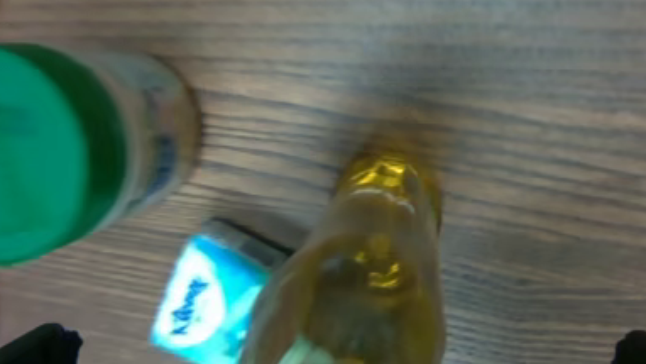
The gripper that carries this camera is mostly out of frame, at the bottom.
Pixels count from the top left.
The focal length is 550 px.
How far are the gripper fingertips from the jar at [43, 137]? Reply in plain English.
Measured at the fingertips, my distance to the jar at [43, 137] is 116 millimetres.
